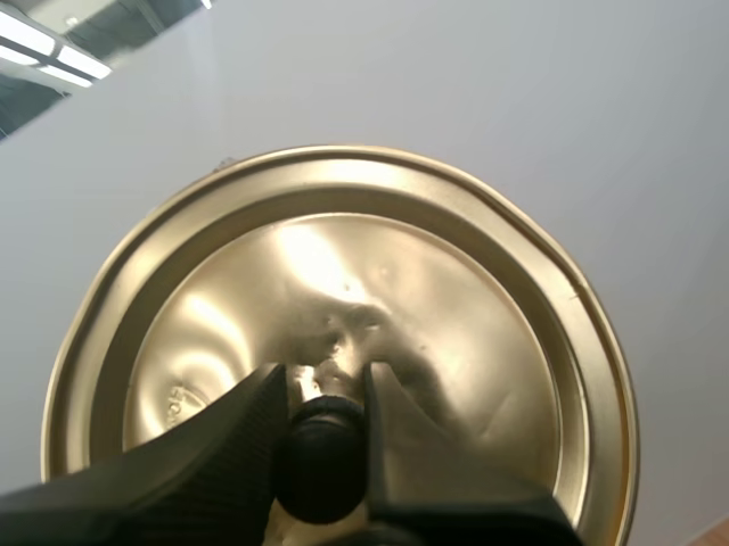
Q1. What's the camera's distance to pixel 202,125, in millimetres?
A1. 509 mm

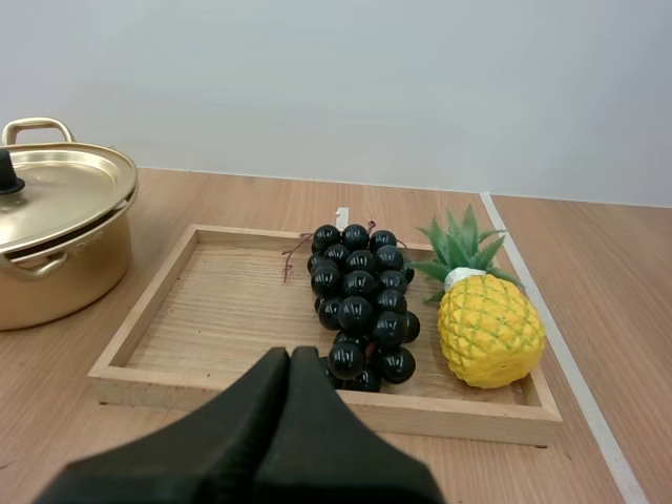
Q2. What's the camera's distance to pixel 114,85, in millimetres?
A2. 429 mm

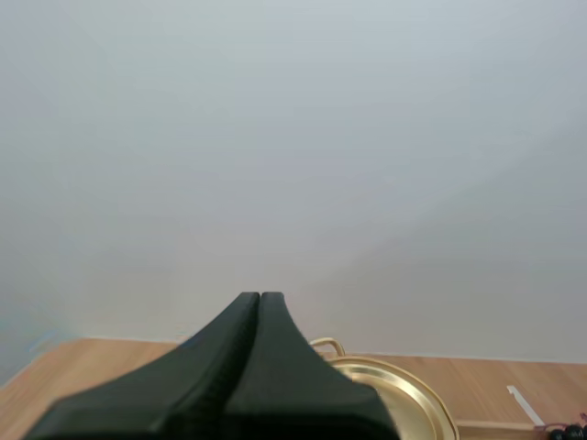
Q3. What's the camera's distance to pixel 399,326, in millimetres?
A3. 535 mm

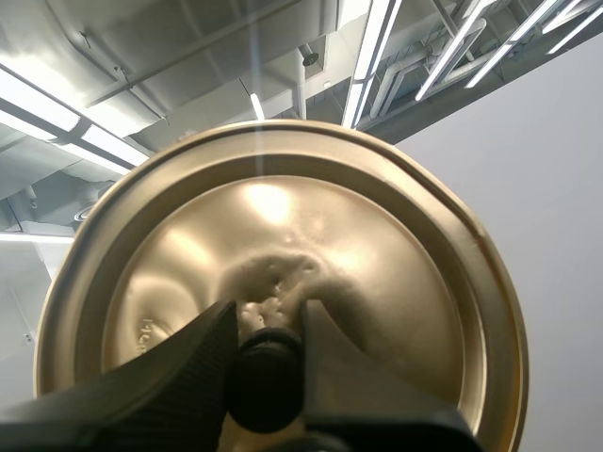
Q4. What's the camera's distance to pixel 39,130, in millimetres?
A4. 413 mm

